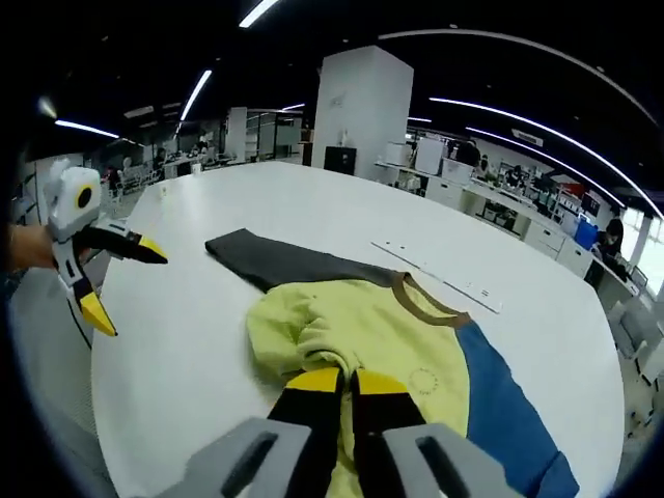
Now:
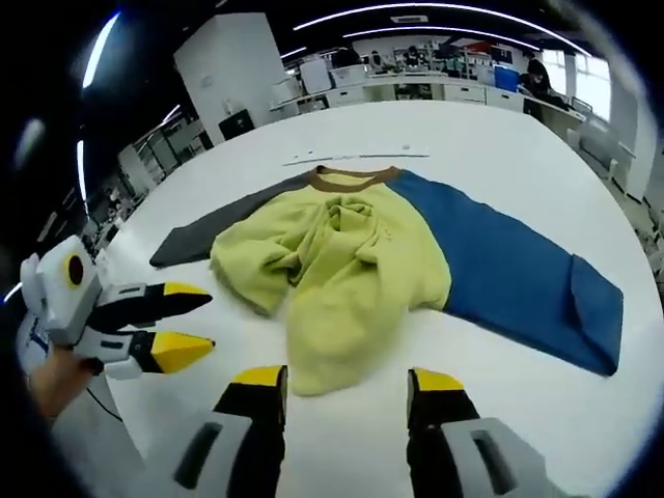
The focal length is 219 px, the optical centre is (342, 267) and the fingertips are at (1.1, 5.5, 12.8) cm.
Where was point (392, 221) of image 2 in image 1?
[444, 372]
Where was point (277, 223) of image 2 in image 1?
[343, 313]
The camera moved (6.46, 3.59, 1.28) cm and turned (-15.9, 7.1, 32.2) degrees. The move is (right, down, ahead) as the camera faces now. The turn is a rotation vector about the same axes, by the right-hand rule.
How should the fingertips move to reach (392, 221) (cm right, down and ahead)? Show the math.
Match in image 1: (444, 372)
Lens distortion: too large to triangulate
Estimated depth ≈ 21.6 cm
Right of the camera ≈ 5.1 cm
Down from the camera ≈ -4.7 cm
From the fingertips = (right, down, depth) − fingertips = (5.1, -4.7, 21.6) − (1.1, 5.5, 12.8) = (4.0, -10.2, 8.8) cm
Between the fingers? no
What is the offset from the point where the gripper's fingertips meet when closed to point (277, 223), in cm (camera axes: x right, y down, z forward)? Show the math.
Match in image 1: (343, 313)
Lens distortion: too large to triangulate
Estimated depth ≈ 24.9 cm
Right of the camera ≈ -7.7 cm
Down from the camera ≈ -5.3 cm
From the fingertips = (right, down, depth) − fingertips = (-7.7, -5.3, 24.9) − (1.1, 5.5, 12.8) = (-8.8, -10.8, 12.1) cm
Between the fingers? no
